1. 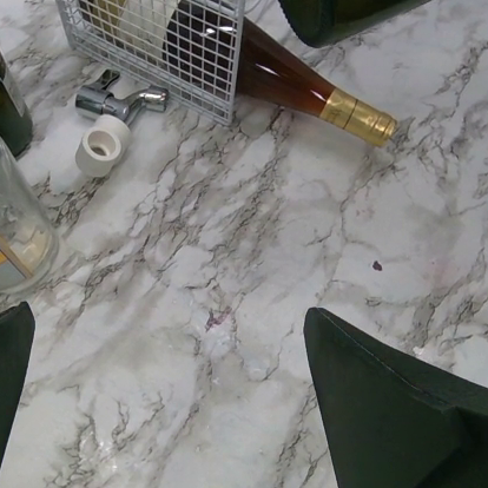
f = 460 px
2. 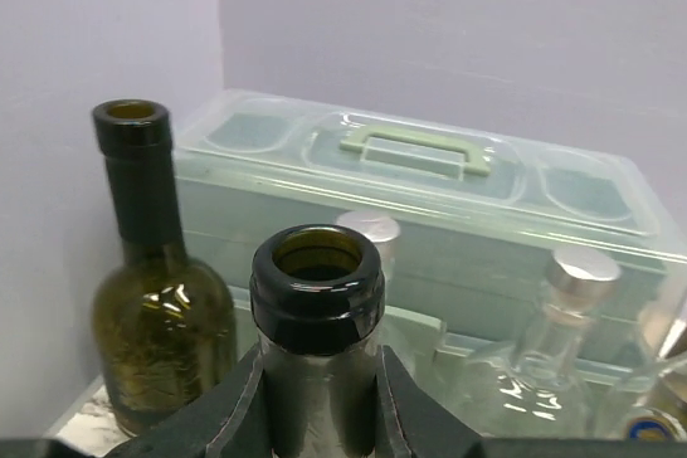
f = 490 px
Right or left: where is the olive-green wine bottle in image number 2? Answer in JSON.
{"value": "left"}
